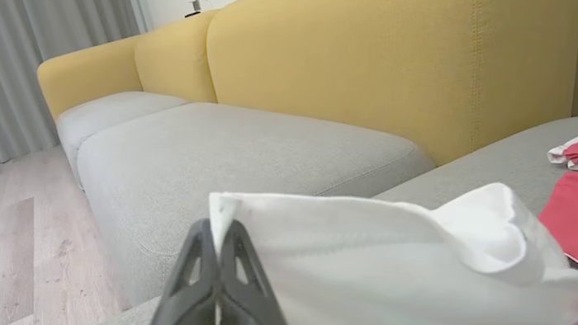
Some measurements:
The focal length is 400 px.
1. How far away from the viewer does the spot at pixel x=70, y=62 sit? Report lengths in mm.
Depth: 2433 mm.
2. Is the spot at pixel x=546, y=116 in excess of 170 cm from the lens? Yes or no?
No
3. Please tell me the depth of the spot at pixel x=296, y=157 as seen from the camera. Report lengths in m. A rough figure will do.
Approximately 0.73 m.
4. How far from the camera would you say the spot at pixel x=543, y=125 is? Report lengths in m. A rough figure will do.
Estimated at 0.69 m.
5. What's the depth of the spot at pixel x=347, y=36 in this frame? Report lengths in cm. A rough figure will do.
The camera is 92 cm from the spot at pixel x=347, y=36.
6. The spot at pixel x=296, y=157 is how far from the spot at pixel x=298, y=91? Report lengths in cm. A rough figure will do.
roughly 44 cm
